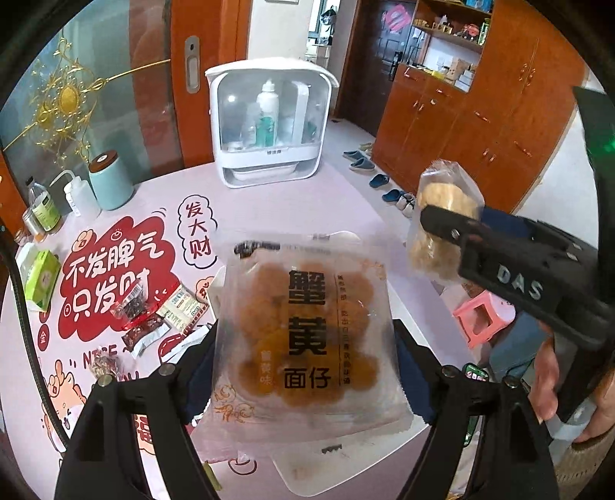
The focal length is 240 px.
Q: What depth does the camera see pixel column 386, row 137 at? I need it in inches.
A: 72.6 in
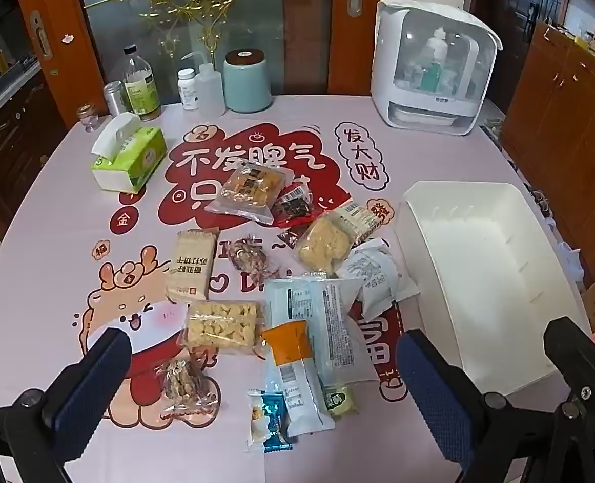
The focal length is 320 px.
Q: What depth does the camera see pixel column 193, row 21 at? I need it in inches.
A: 23.0 in
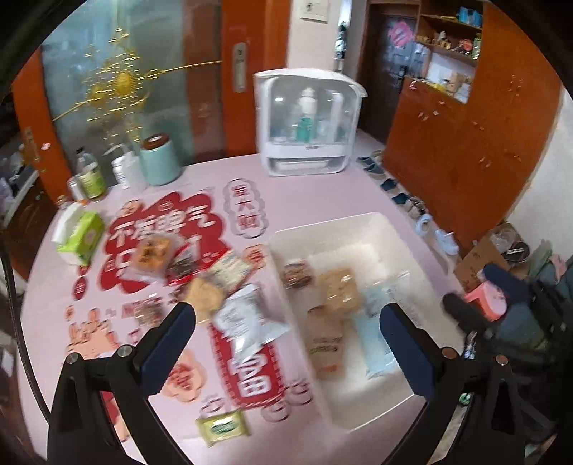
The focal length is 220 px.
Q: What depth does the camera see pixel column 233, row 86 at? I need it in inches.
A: 20.3 in
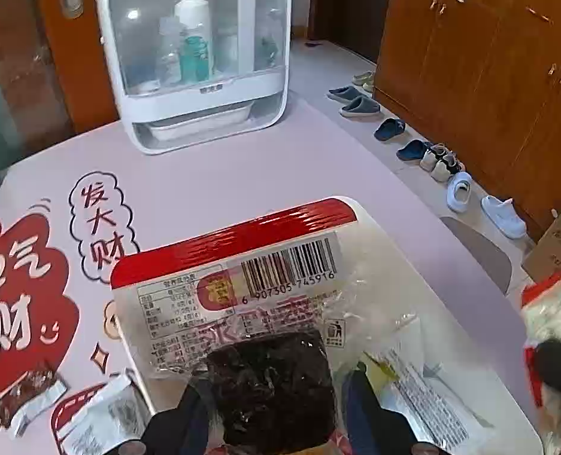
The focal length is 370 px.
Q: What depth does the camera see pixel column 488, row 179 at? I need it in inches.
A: 64.8 in
